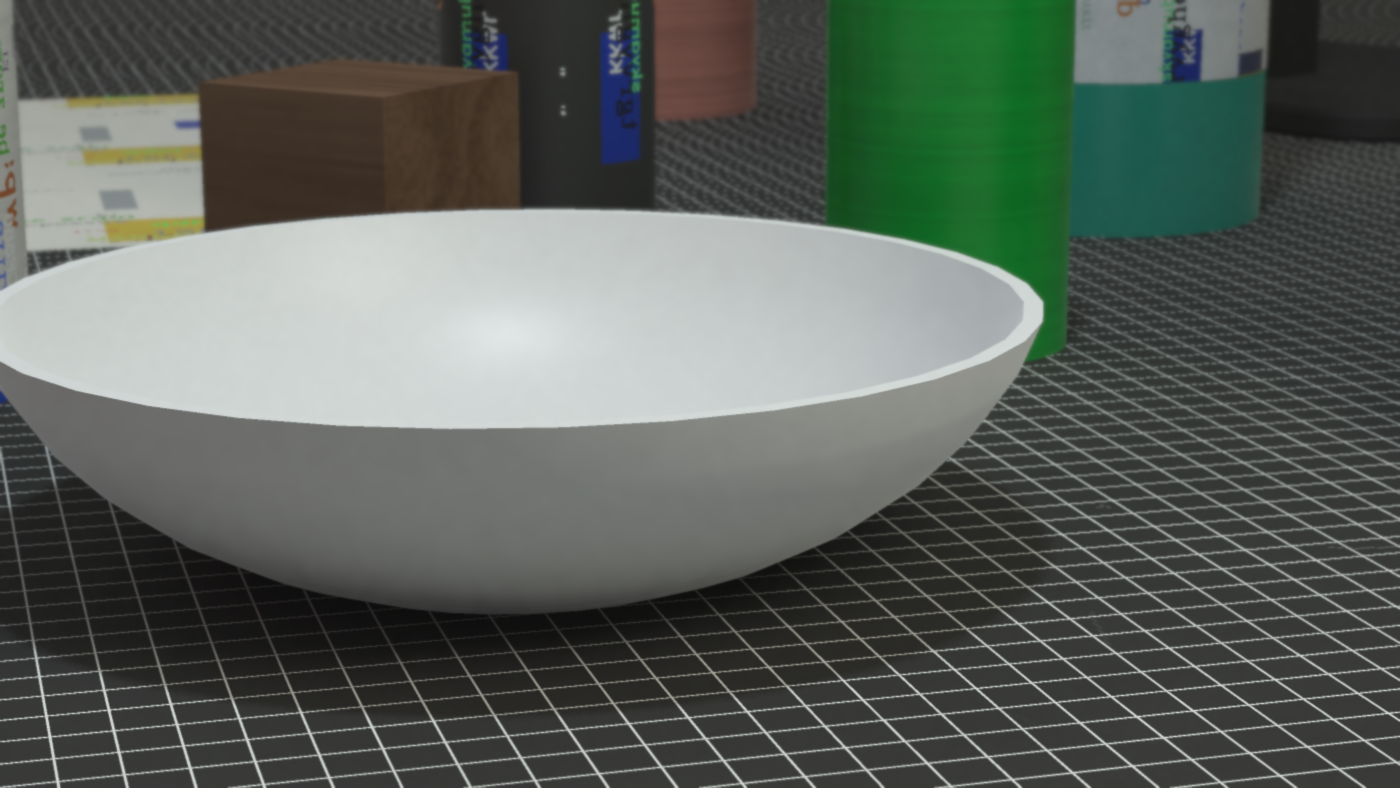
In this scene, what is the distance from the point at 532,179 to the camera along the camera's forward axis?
664 mm

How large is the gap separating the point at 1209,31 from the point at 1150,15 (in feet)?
0.06

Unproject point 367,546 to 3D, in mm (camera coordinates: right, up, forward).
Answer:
(-45, -21, 380)

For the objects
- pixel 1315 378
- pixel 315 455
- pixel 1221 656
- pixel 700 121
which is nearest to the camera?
pixel 315 455

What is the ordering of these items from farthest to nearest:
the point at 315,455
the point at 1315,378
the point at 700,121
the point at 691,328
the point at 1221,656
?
the point at 700,121
the point at 1315,378
the point at 691,328
the point at 1221,656
the point at 315,455

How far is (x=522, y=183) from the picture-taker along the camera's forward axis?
66.4cm

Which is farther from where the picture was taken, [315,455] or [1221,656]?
[1221,656]

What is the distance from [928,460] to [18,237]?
0.23 m

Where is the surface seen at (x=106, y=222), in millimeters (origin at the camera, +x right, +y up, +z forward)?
(-159, 46, 743)

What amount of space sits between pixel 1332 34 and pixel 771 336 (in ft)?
2.46

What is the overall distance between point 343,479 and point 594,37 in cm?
30.7

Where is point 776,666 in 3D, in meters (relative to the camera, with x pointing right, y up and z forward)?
(0.011, -0.039, 0.393)

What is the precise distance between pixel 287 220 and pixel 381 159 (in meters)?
0.03

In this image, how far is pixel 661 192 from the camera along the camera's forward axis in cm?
79.1

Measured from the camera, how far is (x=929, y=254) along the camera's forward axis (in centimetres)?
48.2

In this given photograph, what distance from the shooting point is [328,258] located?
51.0 centimetres

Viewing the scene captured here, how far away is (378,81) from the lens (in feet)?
2.05

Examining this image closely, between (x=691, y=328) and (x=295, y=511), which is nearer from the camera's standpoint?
(x=295, y=511)

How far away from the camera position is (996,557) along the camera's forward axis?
444 mm

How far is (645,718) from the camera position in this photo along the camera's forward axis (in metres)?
0.37

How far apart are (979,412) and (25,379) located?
0.453 ft

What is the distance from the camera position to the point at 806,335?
0.50 m
